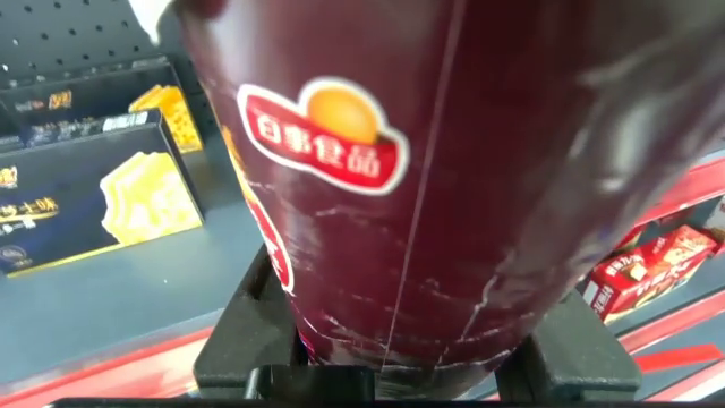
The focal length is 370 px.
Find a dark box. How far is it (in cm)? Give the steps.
Pixel: (96, 196)
Edge pixels: (77, 123), (102, 250)
Size in the image = √((102 − 77)² + (250 − 123)²) = 129 px
Physical size ≈ 10.7 cm
Distance from the camera = focal length × physical size / size in the image = 370 × 10.7 / 129 = 30.7 cm
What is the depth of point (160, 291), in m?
0.285
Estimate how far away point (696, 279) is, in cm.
63.6
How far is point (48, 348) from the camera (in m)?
0.253
